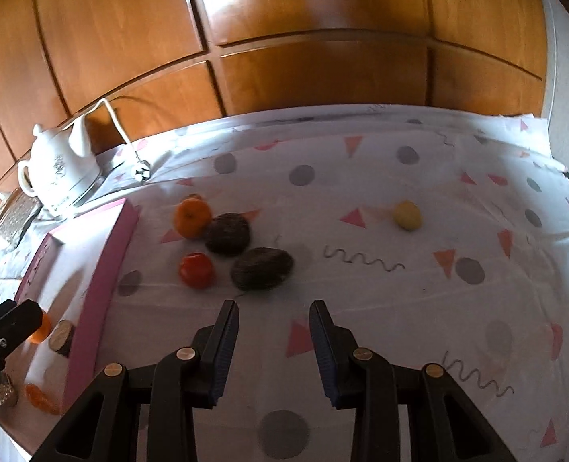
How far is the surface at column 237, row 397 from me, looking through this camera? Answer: 12.6 centimeters
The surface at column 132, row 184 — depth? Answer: 35.4 centimeters
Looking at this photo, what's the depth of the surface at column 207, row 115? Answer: 41.9 centimeters
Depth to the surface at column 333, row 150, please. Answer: 29.2 centimeters
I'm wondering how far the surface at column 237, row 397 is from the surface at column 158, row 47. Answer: 51.1 centimeters
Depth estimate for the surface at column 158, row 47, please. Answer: 30.9 centimeters
